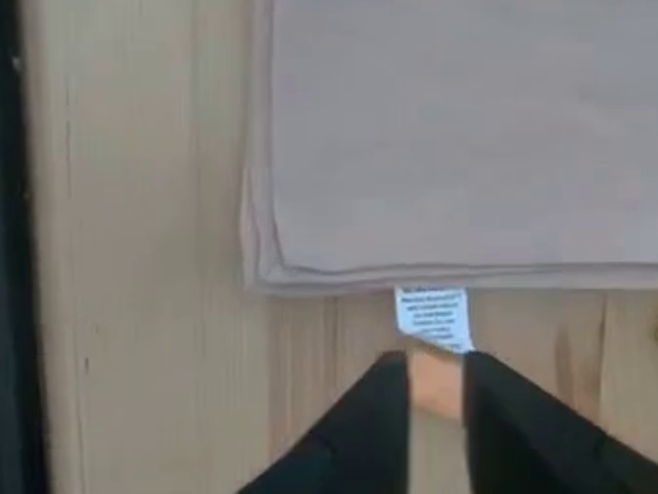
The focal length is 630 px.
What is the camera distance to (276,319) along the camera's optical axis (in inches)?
7.56

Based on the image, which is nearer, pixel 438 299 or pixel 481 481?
pixel 481 481

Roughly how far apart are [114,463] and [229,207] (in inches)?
3.41

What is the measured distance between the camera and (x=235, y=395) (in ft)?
0.63

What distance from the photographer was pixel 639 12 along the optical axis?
0.628ft

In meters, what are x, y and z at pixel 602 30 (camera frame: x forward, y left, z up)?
(0.191, -0.085, 0.067)

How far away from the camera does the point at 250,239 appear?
0.19m

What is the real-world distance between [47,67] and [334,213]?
93 millimetres

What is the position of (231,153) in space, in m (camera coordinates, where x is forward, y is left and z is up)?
(0.187, 0.028, 0.027)

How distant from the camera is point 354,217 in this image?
18.9 centimetres

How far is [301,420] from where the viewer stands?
0.644 feet

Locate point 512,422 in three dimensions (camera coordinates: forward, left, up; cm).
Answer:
(7.2, -2.2, -2.1)

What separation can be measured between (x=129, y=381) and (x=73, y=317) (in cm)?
2.5

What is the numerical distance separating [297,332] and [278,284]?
1.7cm

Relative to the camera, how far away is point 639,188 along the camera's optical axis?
0.20 metres

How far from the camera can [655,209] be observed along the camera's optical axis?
0.651 feet

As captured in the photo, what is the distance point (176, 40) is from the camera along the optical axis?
186mm

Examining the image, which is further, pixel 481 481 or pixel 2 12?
pixel 2 12

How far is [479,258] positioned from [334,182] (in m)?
0.05

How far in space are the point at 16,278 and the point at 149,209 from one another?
0.144ft
